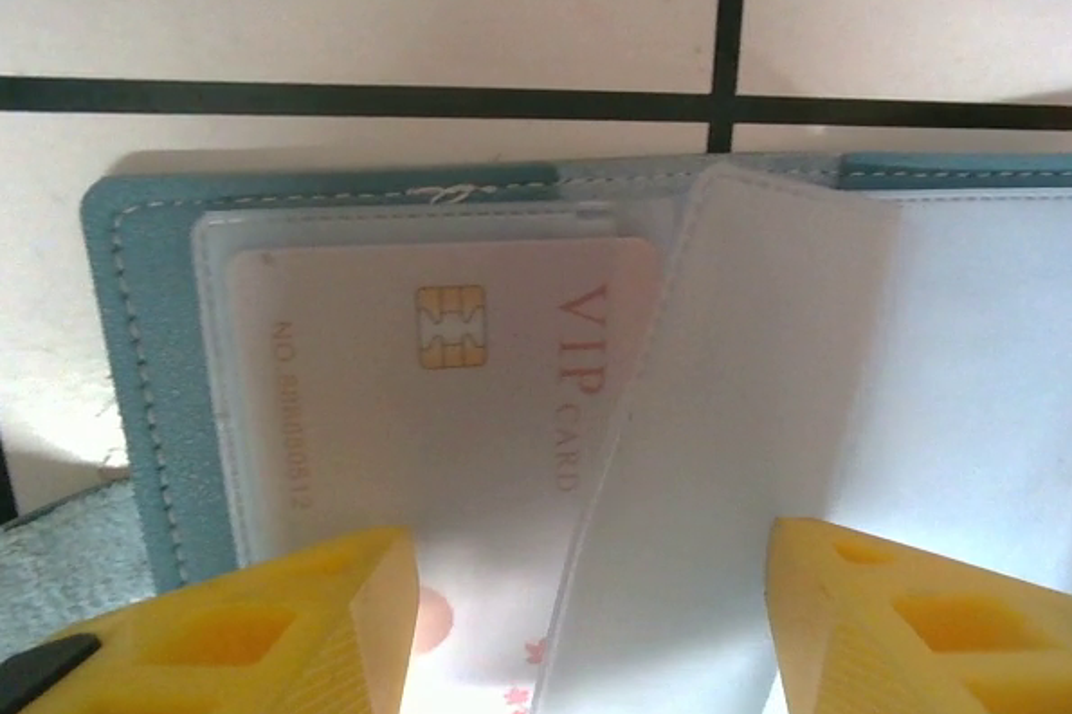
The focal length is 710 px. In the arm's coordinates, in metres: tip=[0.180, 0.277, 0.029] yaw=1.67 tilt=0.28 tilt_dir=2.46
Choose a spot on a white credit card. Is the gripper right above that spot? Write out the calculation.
White credit card: pixel (417, 402)
Where the gripper would land: (573, 511)
Offset right in the image: about -0.021 m
Offset up in the image: about 0.020 m
Image right, in the arm's axes = (cos(yaw), sin(yaw)) = (cos(1.67), sin(1.67)) = (-0.099, 0.995)
Image up, in the arm's axes = (-sin(yaw), cos(yaw)) = (-0.995, -0.099)
Move = offset right * image right + offset up * image up = -0.021 * (-0.099, 0.995) + 0.020 * (-0.995, -0.099) = (-0.018, -0.023) m
Goal = tip + move = (0.180, 0.277) + (-0.018, -0.023) = (0.162, 0.254) m
Length of the move = sqrt((-0.018)^2 + (-0.023)^2) = 0.029 m
Lined up (within 0.02 m)? 0.029 >= 0.02, so no
